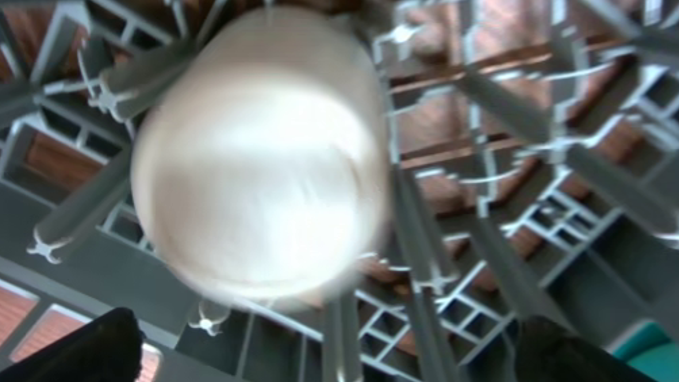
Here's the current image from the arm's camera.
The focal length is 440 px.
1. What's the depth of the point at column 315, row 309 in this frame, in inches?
9.7in from the camera.
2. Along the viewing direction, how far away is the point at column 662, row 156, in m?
Somewhere near 0.205m.
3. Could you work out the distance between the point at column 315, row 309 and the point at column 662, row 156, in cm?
They're about 18.8cm apart.
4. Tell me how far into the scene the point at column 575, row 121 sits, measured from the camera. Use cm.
Approximately 20.6cm.
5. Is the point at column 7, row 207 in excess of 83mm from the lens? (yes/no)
Yes.
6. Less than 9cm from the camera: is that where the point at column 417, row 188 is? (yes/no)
No.
